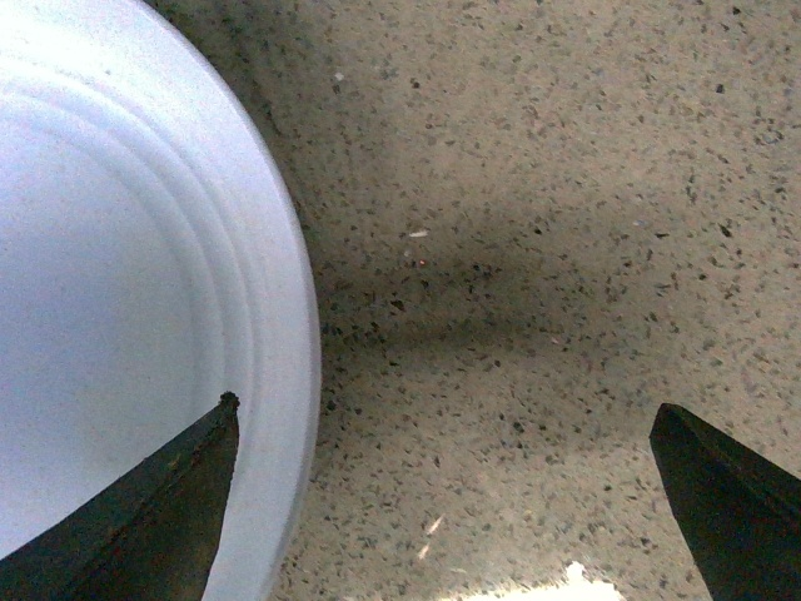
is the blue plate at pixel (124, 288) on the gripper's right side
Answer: No
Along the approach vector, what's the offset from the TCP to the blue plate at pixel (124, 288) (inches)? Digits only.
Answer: 1.7
